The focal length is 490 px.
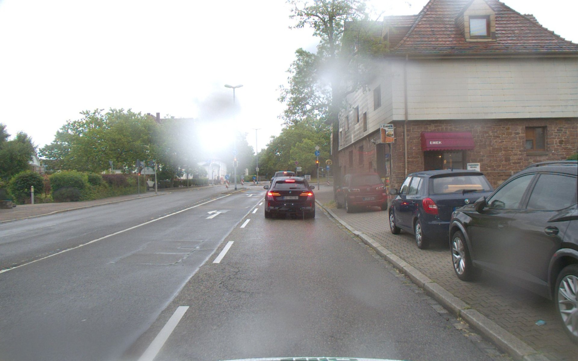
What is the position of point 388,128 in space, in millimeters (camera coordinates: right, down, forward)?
(4603, -2278, 23612)

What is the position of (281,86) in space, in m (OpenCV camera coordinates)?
(-0.65, -4.47, 24.93)

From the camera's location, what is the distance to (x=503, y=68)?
23.6 metres

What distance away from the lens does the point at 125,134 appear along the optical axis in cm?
7130

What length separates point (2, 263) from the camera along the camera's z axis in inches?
331

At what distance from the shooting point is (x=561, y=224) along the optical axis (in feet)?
14.7

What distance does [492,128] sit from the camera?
23.8m

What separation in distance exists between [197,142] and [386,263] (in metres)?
69.6

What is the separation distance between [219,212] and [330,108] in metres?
6.95

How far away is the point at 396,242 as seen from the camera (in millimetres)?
10477

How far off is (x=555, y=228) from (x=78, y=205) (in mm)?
31145

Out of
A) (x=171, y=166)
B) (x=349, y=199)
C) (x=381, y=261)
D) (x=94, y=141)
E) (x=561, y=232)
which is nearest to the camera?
(x=561, y=232)

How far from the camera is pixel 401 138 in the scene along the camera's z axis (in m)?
23.6

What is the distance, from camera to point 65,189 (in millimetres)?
33711

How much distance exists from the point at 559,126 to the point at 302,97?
12.7m

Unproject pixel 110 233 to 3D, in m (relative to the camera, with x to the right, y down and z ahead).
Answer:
(-4.86, 1.43, 12.91)

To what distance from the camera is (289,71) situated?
2478 cm

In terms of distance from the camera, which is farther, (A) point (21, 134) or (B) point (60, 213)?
(A) point (21, 134)

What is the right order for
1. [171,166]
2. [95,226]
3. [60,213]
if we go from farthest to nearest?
[171,166] → [60,213] → [95,226]

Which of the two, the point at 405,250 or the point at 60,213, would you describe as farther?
the point at 60,213

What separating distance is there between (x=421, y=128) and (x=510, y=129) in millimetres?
4462

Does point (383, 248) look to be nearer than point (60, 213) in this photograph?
Yes

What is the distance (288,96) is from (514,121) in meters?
11.4
